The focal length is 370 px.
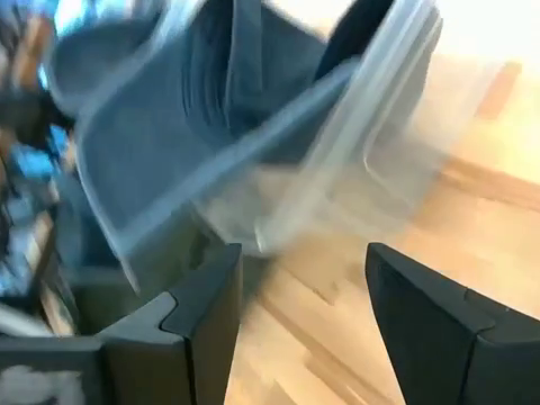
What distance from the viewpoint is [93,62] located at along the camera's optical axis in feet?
1.18

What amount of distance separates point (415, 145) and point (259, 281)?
18.6 centimetres

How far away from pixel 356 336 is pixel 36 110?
599 millimetres

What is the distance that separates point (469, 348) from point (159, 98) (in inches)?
9.91

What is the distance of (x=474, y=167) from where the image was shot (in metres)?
0.25

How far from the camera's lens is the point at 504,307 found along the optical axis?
2.64 inches

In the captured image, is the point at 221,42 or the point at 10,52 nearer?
the point at 221,42

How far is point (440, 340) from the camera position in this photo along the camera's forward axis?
68mm

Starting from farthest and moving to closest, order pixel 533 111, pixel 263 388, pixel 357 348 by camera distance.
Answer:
pixel 263 388, pixel 357 348, pixel 533 111

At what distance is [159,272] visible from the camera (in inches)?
15.26

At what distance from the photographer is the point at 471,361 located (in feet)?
0.20

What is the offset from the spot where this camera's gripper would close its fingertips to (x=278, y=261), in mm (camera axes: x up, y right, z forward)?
(-38, -5, 242)

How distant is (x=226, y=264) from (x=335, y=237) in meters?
0.23

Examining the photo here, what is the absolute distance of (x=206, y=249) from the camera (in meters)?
0.39

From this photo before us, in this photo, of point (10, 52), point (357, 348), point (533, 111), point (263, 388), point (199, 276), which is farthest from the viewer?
point (10, 52)

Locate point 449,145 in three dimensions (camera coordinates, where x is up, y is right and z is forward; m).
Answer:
(0.042, 0.132, 0.265)

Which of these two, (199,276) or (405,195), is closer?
(199,276)

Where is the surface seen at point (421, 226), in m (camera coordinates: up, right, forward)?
(-0.018, 0.111, 0.267)

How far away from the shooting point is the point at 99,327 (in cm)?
50.7

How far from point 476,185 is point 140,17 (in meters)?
0.35

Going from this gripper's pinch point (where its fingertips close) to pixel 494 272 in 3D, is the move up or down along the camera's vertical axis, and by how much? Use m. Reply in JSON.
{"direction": "down", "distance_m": 0.026}

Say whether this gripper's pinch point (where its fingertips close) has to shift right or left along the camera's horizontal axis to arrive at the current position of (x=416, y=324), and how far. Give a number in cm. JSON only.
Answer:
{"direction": "right", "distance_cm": 1.9}

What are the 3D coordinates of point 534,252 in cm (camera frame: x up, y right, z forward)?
(-3.0, 16.1, 21.7)

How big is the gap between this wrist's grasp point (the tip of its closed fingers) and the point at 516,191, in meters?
0.19

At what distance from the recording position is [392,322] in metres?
0.09

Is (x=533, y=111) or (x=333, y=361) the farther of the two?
(x=333, y=361)

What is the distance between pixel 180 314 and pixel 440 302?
4.9 centimetres
